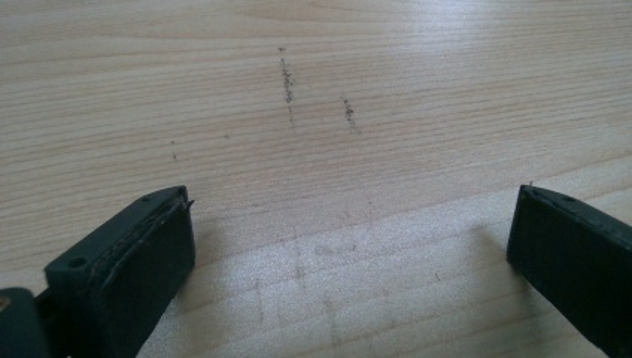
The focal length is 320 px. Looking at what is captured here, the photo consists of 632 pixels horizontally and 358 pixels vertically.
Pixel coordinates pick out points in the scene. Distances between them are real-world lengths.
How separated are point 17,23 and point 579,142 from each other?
9.18 inches

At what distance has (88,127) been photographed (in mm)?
118

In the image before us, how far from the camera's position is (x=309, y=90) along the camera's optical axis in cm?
12.6

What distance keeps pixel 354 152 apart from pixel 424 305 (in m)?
0.053

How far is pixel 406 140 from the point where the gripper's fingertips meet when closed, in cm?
3.1

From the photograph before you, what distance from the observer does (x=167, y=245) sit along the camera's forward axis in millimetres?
73

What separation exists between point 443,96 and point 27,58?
0.169 metres

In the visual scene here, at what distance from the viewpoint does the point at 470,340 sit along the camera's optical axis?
86mm

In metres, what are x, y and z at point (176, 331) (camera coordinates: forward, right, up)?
(0.084, -0.036, -0.040)

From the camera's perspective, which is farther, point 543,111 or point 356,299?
point 543,111

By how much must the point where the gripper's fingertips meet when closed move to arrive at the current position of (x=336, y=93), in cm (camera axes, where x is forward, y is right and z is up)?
(1.2, -0.2, 4.1)

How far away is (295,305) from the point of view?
0.297 feet

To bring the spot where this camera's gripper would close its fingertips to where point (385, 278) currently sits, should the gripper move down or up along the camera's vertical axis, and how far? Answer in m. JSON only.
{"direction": "down", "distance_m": 0.021}

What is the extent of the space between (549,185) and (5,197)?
0.587ft

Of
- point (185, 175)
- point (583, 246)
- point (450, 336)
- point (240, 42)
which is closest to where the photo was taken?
point (583, 246)

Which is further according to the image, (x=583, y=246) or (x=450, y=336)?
(x=450, y=336)

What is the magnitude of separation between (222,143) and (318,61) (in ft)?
0.172

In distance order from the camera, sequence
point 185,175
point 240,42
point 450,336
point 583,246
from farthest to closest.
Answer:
point 240,42, point 185,175, point 450,336, point 583,246

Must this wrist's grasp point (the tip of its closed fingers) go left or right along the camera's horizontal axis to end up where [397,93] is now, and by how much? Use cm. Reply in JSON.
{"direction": "right", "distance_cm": 2.2}

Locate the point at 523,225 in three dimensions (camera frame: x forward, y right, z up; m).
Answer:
(0.080, 0.052, -0.012)

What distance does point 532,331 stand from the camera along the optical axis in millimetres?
87

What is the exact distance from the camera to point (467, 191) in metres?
0.106

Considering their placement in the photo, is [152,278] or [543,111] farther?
[543,111]

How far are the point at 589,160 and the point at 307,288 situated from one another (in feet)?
0.346

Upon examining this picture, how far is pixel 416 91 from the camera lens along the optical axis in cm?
12.5

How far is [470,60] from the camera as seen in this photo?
0.436 feet

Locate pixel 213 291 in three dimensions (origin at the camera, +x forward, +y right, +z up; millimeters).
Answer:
(92, -29, -32)
